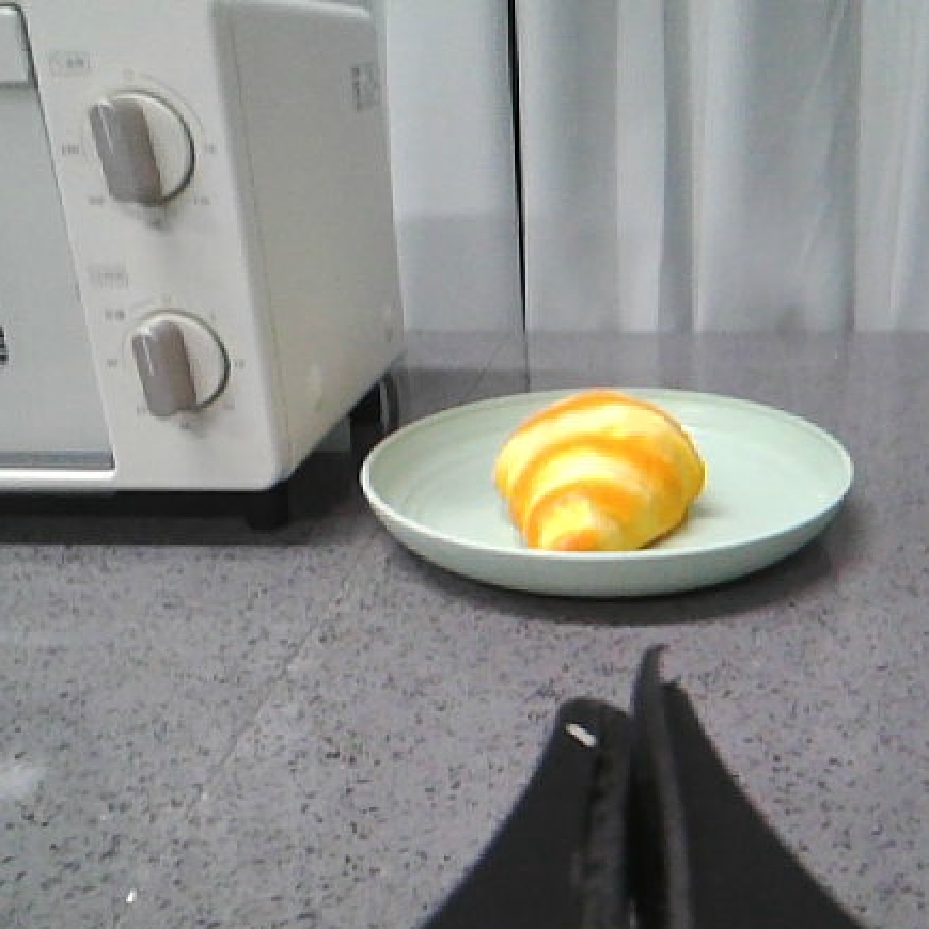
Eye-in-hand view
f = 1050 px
Starting from the middle of the photo, should the arm slide right or left to avoid the pale green plate located at 780,475?

left

To push the pale green plate located at 780,475 out of the shot without it ever being centred, should the camera turn left or right?

left

